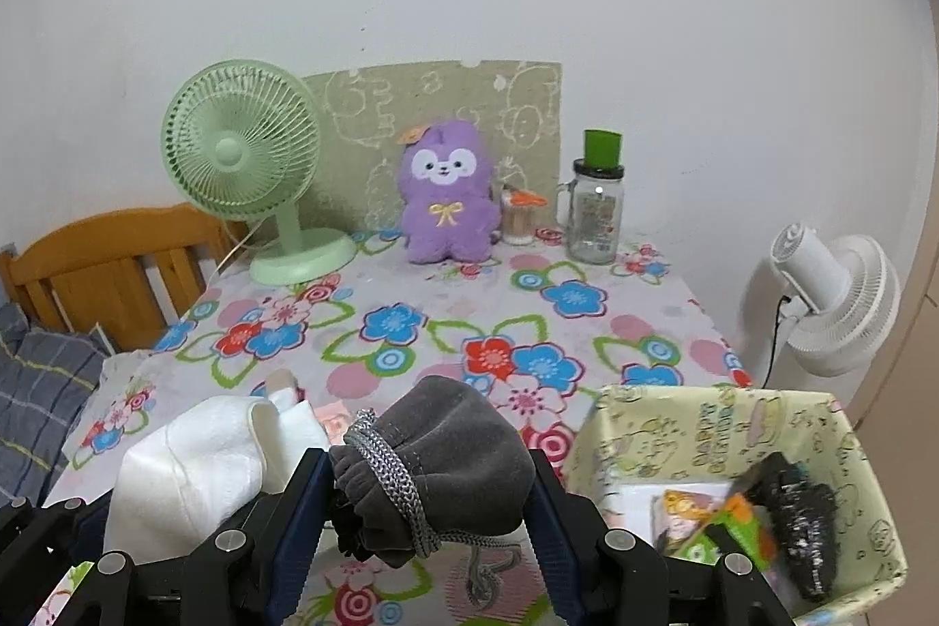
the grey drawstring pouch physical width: 0.052 meters
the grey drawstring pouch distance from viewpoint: 0.107 meters
